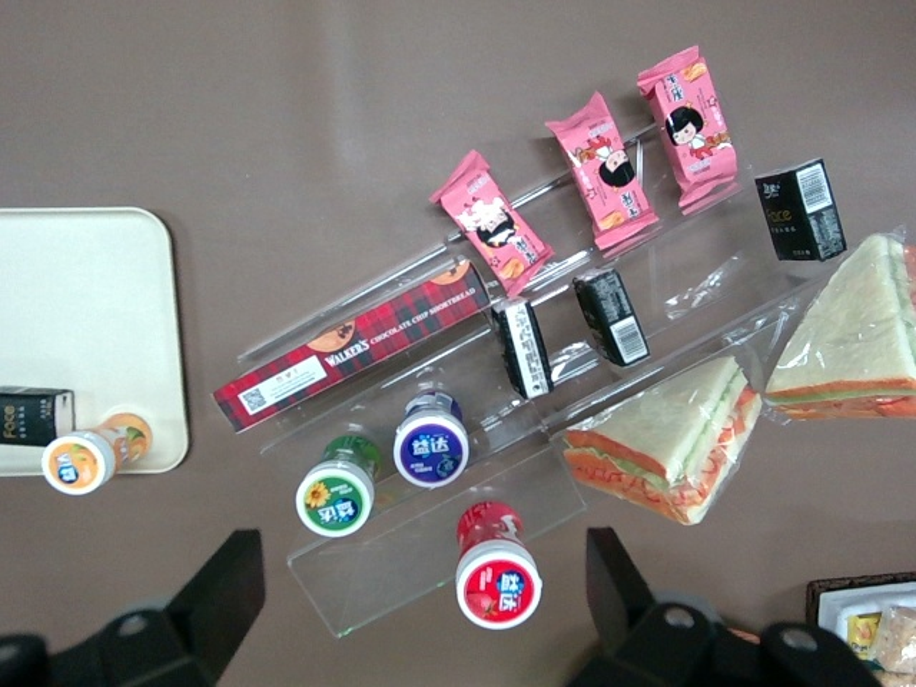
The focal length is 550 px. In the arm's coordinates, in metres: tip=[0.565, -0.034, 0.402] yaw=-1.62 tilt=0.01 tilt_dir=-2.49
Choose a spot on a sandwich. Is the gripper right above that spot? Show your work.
Sandwich: at (663, 450)
Spot straight below the gripper: (453, 343)
Gap right in the picture ≈ 0.130 m
Gap up in the picture ≈ -0.039 m
Picture right, in the arm's axes = (cos(yaw), sin(yaw)) = (cos(-1.62), sin(-1.62)) = (-0.049, -0.999)
Picture up, in the arm's axes = (-sin(yaw), cos(yaw)) = (0.999, -0.049)
Move = gap right × picture right + gap up × picture up = 0.130 × (-0.049, -0.999) + (-0.039) × (0.999, -0.049) = (-0.045, -0.128) m
Goal = tip + move = (0.565, -0.034) + (-0.045, -0.128) = (0.520, -0.162) m
Length of the move = √((-0.045)² + (-0.128)²) = 0.136 m
Lined up (within 0.02 m)? 0.136 ≥ 0.02, so no
